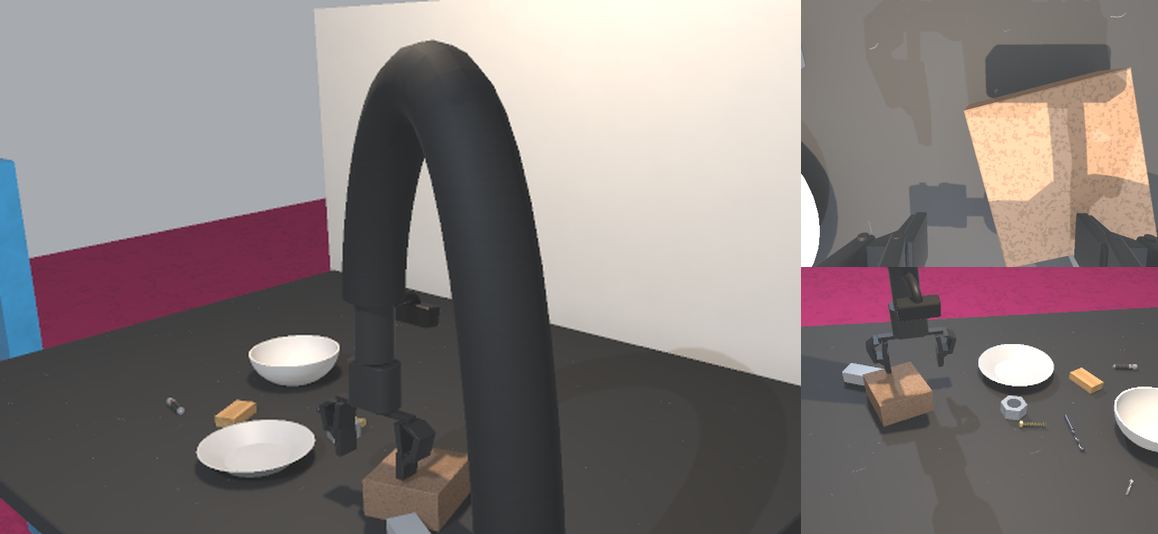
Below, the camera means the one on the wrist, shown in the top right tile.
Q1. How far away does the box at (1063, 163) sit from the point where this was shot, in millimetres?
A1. About 145 mm from the camera.

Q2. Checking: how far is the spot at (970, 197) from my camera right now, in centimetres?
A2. Depth: 20 cm.

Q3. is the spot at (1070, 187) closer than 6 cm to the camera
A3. No.

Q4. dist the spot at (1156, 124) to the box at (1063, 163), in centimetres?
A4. roughly 9 cm

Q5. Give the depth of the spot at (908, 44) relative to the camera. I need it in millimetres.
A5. I'd say 178 mm.

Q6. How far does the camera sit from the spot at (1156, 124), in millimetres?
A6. Roughly 183 mm.

